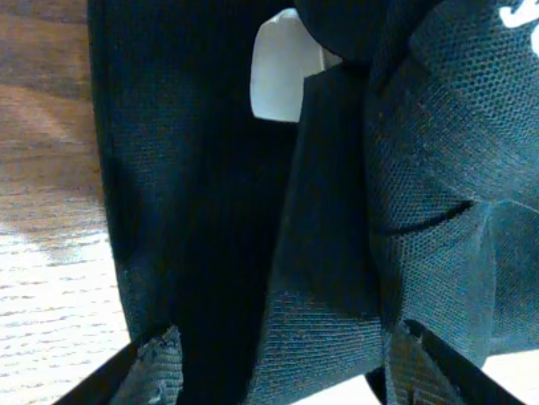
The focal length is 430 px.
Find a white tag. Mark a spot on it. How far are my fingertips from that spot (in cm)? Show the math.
Where the fingertips would meet: pixel (283, 343), depth ≈ 9.5 cm
White tag: pixel (291, 57), depth ≈ 11.0 cm
Ahead = object depth - fingertip depth = 11.0 - 9.5 = 1.5 cm
Right of the fingertips ≈ 0.2 cm
Down from the fingertips ≈ -6.8 cm
Distance = √(ahead² + right² + down²) = √(1.5² + 0.2² + (-6.8)²) = 7.0 cm
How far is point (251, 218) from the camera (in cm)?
11.4
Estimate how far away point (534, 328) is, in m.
0.133
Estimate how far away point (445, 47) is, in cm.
7.3
